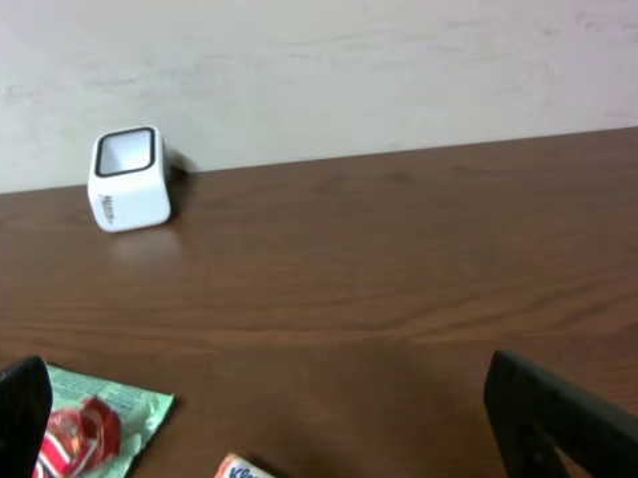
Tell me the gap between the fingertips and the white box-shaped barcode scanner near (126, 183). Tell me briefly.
Around 42 centimetres, I'd say.
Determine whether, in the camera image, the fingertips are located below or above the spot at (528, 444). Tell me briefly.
The fingertips appear above the spot at (528, 444) in the camera image.
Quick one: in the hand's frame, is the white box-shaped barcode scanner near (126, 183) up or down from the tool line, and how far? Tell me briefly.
Shift 7 centimetres down.
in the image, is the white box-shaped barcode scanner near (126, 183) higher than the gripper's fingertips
Yes.
